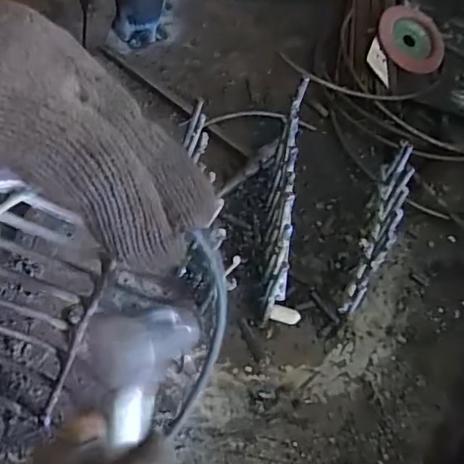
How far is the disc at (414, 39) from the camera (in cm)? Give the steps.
Edges: (408, 4), (409, 73)
True span ≈ 7.8 cm
Span in the image = √((409 - 408)² + (73 - 4)²) = 69 px
Focal length ≈ 510 px
Depth = focal length · true span / span in the image = 510 · 7.8 / 69 = 57.7 cm
